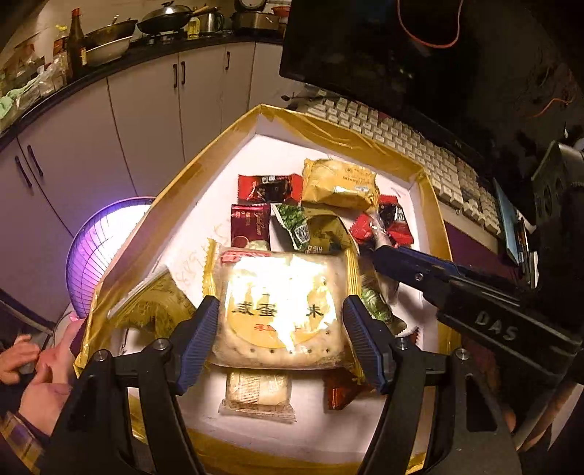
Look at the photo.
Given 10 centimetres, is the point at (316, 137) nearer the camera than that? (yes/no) No.
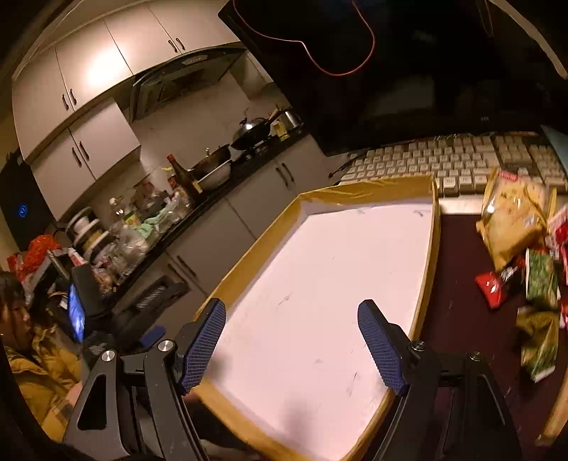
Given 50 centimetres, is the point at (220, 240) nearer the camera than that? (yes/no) No.
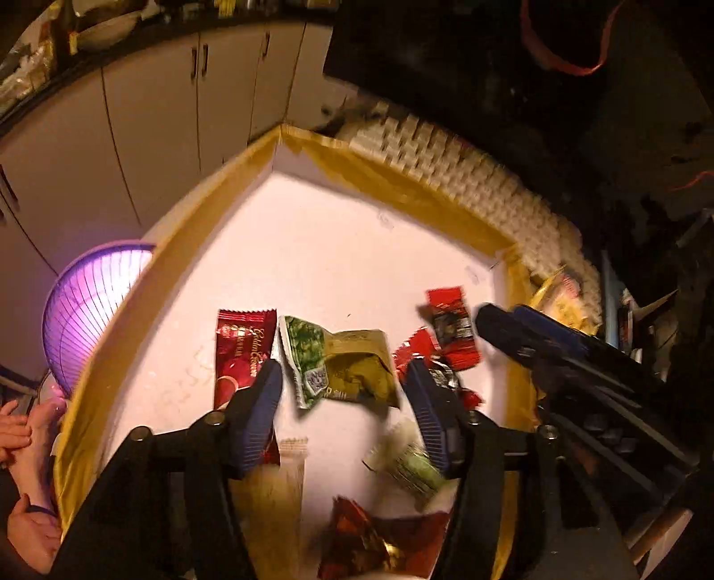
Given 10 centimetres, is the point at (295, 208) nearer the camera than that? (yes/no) No.
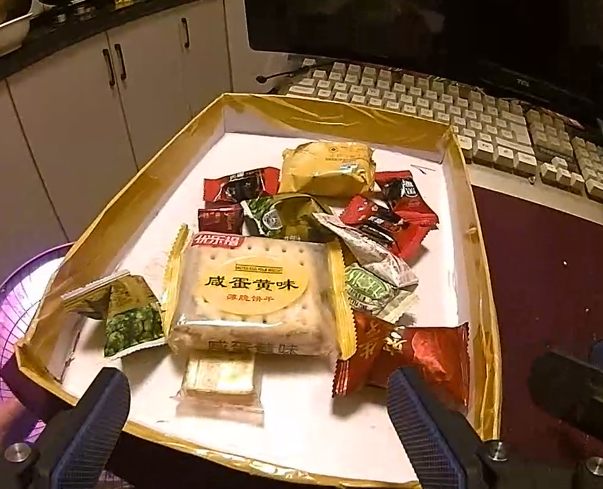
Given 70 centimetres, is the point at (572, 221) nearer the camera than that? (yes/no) Yes.
